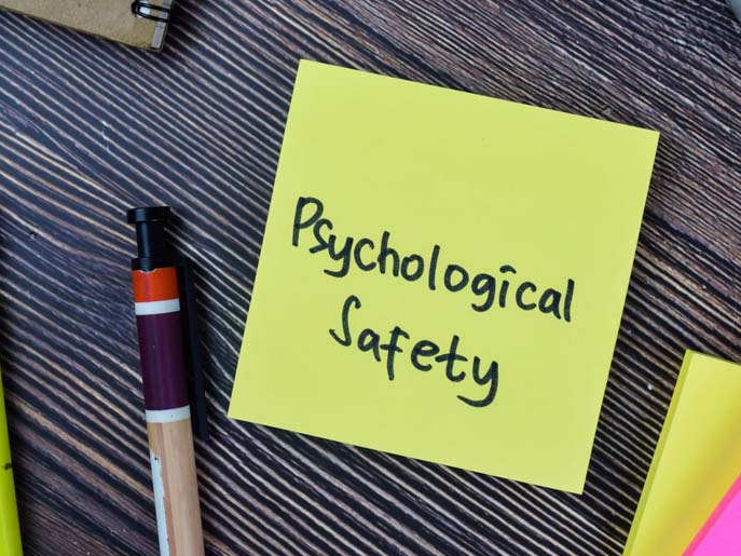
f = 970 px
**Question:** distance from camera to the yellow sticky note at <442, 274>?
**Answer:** 0.206 meters

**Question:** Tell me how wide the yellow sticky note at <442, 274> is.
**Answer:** 0.077 meters

